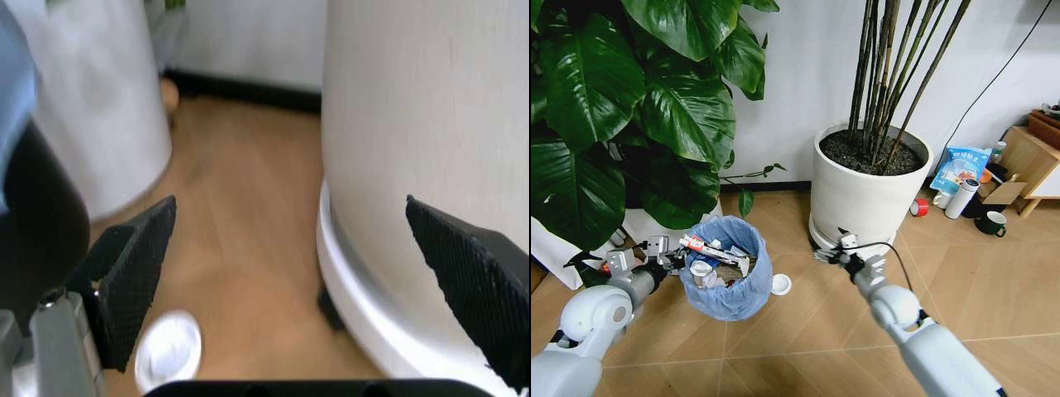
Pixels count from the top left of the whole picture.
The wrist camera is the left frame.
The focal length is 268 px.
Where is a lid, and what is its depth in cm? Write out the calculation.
Pixel: (168, 359)
Endpoints: (135, 359), (201, 340)
Size in pixels = sqrt((201 - 135)^2 + (359 - 340)^2) = 69 px
True size ≈ 9.4 cm
Distance from the camera = focal length * true size / size in pixels = 268 * 9.4 / 69 = 36.5 cm
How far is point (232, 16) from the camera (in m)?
0.748
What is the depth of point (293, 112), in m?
0.781
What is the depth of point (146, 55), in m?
0.559
